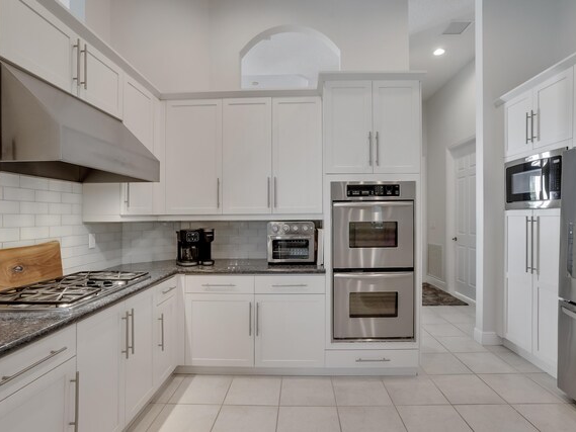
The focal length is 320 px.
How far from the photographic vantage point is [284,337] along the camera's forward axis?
2.65 m

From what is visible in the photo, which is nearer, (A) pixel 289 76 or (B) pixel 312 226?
(B) pixel 312 226

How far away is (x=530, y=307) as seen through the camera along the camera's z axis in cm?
269

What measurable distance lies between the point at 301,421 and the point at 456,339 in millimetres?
2163

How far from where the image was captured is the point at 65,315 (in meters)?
1.46

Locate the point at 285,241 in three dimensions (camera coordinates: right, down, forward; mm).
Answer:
(-15, 226, 2855)

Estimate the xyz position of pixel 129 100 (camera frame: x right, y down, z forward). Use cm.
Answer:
(-122, -89, 250)

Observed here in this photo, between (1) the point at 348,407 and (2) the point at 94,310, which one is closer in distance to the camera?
(2) the point at 94,310

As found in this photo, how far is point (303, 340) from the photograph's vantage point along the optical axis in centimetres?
264

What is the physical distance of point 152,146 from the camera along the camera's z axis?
2.83 metres

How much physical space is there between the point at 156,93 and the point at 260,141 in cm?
102

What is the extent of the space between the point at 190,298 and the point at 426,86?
544 cm

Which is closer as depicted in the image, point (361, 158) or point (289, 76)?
point (361, 158)

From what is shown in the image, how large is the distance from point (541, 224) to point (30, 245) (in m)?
3.73

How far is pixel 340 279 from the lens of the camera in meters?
2.63

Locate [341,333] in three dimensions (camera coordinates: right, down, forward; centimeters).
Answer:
(45, 97, 263)

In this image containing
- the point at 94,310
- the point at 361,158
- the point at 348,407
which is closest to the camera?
the point at 94,310

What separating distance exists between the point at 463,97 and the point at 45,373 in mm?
5758

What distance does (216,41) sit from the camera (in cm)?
327

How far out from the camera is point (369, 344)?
262cm

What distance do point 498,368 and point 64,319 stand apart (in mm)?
3230

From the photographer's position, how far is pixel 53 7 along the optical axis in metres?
1.75

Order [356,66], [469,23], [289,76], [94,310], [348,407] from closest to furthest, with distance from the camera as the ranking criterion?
[94,310] < [348,407] < [356,66] < [469,23] < [289,76]
